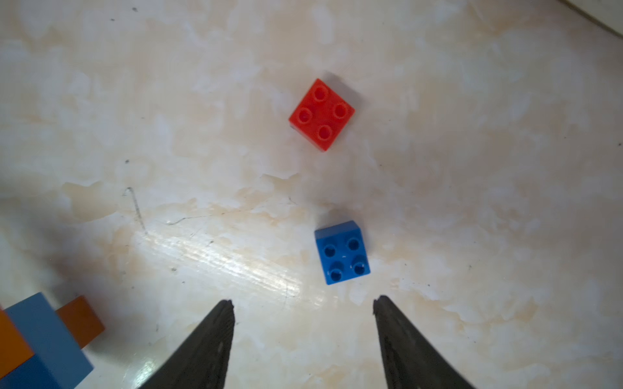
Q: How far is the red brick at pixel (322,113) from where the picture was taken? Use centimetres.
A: It's about 14.4 cm away.
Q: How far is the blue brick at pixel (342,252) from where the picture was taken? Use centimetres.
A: It's about 15.1 cm away.
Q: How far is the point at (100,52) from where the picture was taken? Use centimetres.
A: It's about 15.9 cm away.
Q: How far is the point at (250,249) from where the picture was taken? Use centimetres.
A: It's about 17.0 cm away.
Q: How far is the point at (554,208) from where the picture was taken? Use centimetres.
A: It's about 16.9 cm away.
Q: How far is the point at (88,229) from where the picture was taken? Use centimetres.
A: It's about 16.8 cm away.
